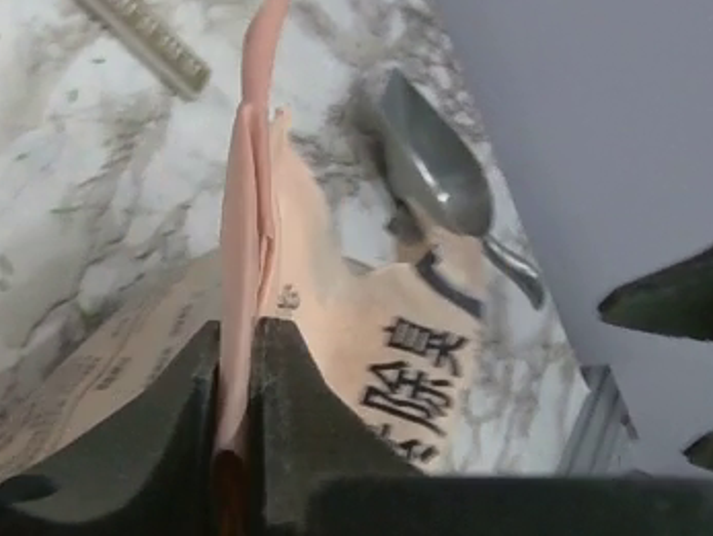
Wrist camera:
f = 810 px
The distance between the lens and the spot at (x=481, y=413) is 24.5 inches.
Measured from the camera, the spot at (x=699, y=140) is 28.2 inches away.
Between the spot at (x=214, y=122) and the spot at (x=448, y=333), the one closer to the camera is the spot at (x=448, y=333).
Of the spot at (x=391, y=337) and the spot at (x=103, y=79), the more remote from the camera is the spot at (x=103, y=79).
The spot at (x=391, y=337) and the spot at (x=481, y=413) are 15.5 inches apart.
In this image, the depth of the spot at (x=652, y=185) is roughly 29.5 inches.
